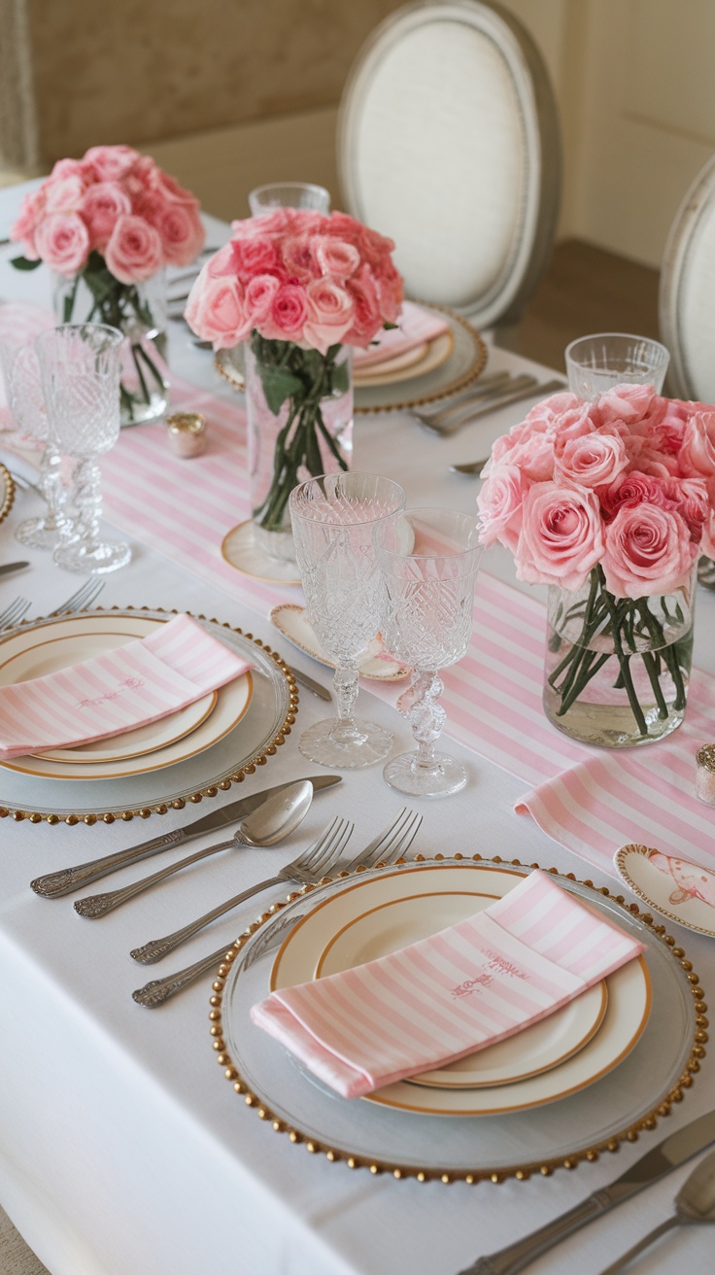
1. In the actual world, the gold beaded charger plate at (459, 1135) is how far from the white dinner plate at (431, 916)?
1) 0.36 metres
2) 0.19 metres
2) 0.19 metres
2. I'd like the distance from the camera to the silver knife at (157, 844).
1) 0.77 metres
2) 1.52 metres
2) 1.52 metres
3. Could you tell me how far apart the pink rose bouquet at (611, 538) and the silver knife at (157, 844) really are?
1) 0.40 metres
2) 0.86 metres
1) 0.40 metres
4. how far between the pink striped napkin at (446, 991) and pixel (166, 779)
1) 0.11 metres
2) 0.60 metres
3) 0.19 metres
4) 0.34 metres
4) 0.34 metres
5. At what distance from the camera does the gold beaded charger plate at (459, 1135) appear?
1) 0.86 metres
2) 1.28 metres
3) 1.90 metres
2) 1.28 metres
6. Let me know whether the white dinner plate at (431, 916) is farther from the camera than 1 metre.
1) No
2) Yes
2) Yes
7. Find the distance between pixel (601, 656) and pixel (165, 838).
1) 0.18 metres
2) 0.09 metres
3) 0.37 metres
3) 0.37 metres
